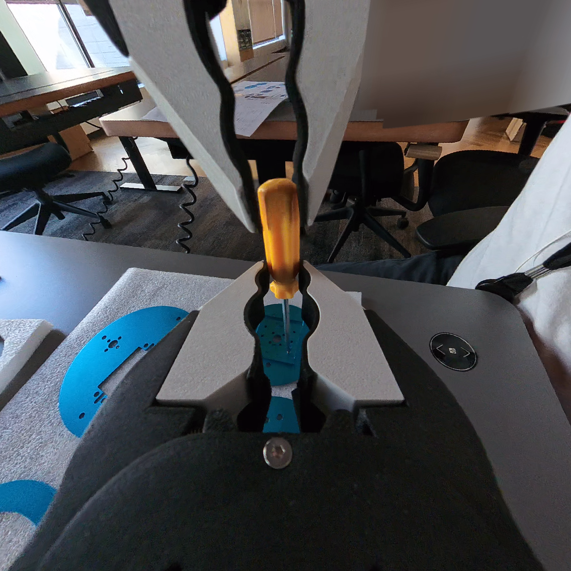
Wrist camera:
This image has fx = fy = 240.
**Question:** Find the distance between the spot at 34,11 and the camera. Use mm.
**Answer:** The depth is 2617 mm.

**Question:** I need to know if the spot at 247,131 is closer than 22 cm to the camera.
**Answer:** nope

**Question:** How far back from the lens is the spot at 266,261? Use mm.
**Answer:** Depth: 130 mm.

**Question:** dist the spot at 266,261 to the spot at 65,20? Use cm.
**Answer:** It's about 485.2 cm.

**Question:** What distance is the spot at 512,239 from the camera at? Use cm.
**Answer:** Depth: 24.1 cm.

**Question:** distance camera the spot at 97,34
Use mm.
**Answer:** Depth: 3148 mm.

